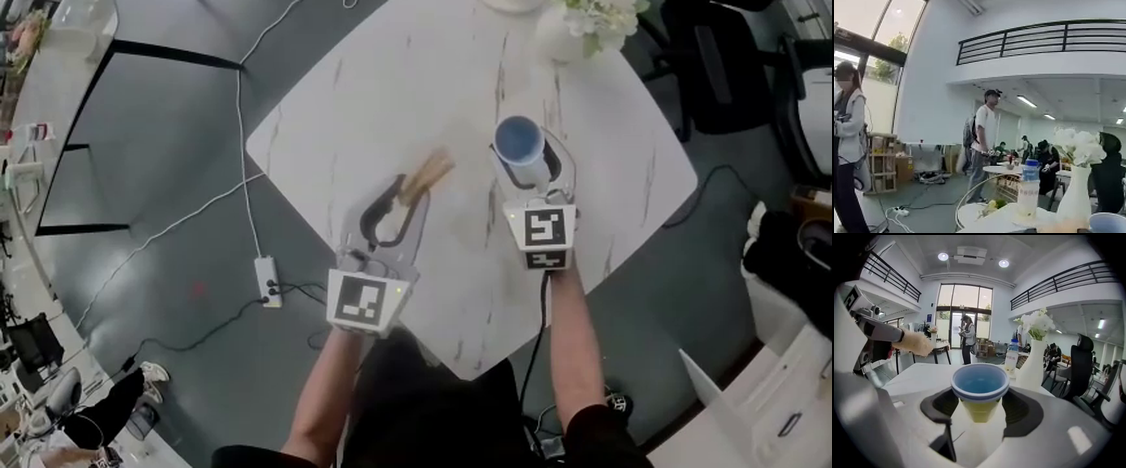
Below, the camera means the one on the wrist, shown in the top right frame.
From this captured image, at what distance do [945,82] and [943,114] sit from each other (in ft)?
2.741

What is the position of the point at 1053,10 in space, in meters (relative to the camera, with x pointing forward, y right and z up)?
(3.369, 1.455, 2.574)

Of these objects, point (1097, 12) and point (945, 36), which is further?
point (945, 36)

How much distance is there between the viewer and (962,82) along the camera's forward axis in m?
4.677

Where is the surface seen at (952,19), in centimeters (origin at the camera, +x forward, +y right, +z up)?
(476.2, -91.3, 270.4)

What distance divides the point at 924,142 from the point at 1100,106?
497.4 centimetres

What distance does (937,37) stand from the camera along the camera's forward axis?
14.806 feet

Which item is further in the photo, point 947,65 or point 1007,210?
point 947,65

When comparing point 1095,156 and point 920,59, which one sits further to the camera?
point 920,59

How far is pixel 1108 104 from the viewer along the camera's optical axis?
144.79 inches

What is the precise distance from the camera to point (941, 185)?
3.296 metres

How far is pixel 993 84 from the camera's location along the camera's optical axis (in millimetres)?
4985

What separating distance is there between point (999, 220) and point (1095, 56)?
3.105 meters

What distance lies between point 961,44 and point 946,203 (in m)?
4.237

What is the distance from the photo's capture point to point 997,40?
4185 millimetres

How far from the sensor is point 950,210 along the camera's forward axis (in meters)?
2.141

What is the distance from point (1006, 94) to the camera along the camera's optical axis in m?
5.563

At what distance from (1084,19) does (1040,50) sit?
3.842ft

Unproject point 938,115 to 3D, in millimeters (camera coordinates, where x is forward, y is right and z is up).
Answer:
(4627, -1076, 39)

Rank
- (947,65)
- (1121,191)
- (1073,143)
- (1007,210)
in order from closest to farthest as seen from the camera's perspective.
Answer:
(1073,143)
(1007,210)
(1121,191)
(947,65)

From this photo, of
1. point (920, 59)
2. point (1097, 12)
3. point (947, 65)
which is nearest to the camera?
point (1097, 12)

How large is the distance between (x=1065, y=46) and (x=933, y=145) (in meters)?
3.751

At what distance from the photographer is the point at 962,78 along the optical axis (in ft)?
14.915
